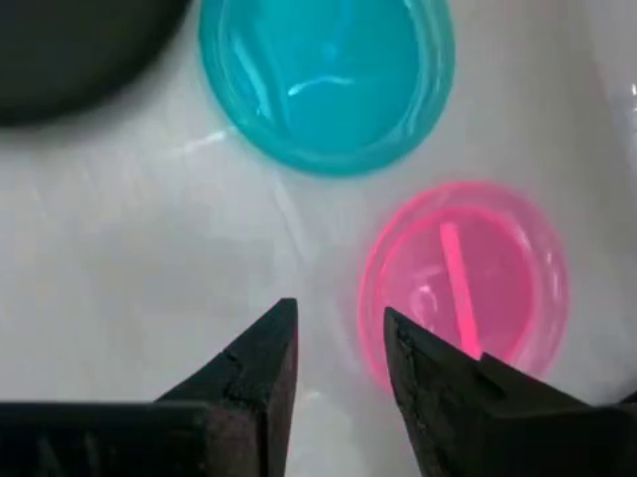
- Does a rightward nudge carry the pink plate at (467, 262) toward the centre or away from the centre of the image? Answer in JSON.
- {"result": "away from the centre"}
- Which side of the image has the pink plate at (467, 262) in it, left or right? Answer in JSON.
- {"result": "right"}
